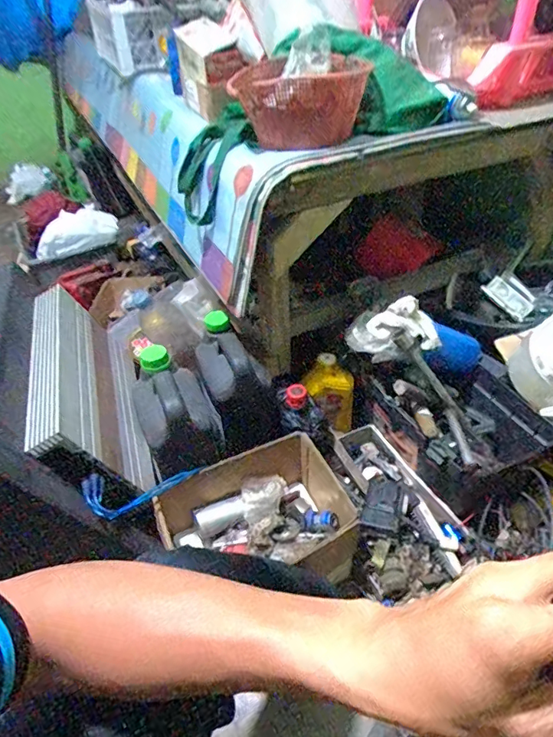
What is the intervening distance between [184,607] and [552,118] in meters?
0.999

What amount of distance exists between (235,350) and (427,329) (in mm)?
334

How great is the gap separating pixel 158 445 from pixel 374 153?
56.4cm

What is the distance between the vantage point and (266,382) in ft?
2.849

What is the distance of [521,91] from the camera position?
2.612 ft

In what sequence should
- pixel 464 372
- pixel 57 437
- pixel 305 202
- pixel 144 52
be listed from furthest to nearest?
1. pixel 144 52
2. pixel 464 372
3. pixel 305 202
4. pixel 57 437

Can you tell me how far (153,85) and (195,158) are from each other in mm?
420

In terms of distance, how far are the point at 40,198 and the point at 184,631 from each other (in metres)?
1.945

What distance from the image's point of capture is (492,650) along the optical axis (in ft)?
0.625

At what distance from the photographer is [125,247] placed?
61.92 inches

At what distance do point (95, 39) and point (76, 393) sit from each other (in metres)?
1.066

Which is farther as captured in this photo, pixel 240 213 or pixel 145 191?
pixel 145 191

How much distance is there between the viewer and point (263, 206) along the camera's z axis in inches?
26.66

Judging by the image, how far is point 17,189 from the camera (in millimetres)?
2407

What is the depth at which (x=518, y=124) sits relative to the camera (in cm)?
84.3

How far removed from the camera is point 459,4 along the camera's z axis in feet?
2.823

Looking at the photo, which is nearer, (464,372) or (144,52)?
(464,372)

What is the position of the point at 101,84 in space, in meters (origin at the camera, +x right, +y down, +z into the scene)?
(-0.455, -0.737, 1.230)

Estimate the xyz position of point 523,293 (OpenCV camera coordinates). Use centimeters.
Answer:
(50.1, -15.1, 95.9)

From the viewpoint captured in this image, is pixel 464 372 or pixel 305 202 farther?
pixel 464 372

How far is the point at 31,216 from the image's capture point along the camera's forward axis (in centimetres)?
186.1

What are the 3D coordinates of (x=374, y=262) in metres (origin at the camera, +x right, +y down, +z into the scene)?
(0.192, -0.208, 0.930)

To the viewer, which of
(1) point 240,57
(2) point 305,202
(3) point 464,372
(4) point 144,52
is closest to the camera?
(2) point 305,202
